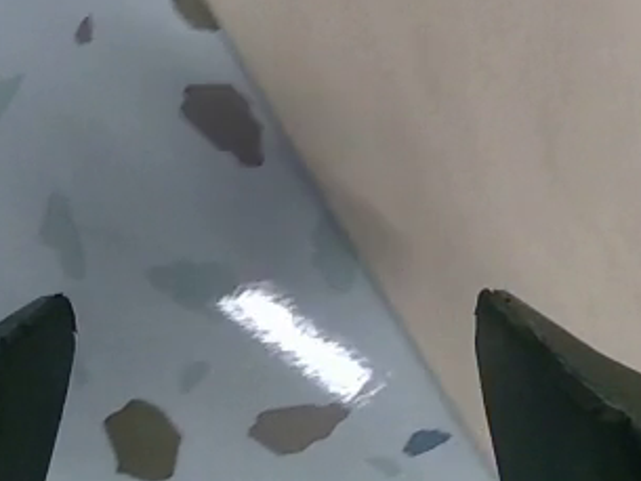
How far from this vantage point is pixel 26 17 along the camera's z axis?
0.146 metres

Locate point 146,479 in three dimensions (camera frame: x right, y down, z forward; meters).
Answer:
(-0.038, 0.052, 0.183)

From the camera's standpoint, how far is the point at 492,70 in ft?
0.548

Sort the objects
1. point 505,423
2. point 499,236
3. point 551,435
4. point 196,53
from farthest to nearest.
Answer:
point 499,236, point 196,53, point 505,423, point 551,435

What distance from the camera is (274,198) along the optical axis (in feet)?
0.548

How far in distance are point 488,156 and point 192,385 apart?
0.080m

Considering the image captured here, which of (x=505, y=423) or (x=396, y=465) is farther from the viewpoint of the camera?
(x=396, y=465)

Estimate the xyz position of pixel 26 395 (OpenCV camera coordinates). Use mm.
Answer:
(-45, 23, 126)

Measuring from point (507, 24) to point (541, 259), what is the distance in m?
0.053

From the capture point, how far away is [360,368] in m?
0.184

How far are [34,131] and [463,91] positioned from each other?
85 millimetres

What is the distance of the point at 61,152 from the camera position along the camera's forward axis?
0.510ft

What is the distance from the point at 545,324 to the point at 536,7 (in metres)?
0.072

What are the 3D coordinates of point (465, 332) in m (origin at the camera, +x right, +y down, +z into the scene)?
(0.033, 0.020, 0.186)

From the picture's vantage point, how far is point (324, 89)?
161 millimetres

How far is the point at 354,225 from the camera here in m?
0.172

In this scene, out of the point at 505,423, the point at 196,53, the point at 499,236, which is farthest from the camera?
the point at 499,236

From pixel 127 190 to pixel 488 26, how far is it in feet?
0.261

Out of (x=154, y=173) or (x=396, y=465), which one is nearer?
(x=154, y=173)

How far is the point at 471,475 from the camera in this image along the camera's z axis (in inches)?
7.87

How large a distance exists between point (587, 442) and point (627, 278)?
105mm

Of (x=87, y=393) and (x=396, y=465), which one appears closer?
(x=87, y=393)

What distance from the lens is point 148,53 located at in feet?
0.501
